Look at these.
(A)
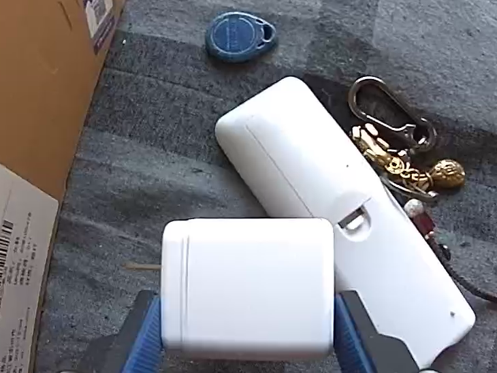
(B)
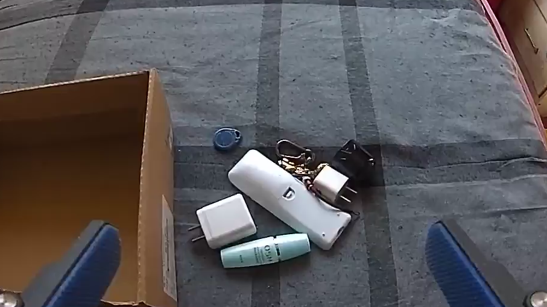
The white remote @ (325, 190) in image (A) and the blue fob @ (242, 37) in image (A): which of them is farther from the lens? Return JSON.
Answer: {"result": "blue fob"}
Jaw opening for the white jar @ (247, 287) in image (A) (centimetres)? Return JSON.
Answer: {"result_cm": 4.8}
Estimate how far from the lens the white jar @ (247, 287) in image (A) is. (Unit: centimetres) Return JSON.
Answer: {"result_cm": 11.2}
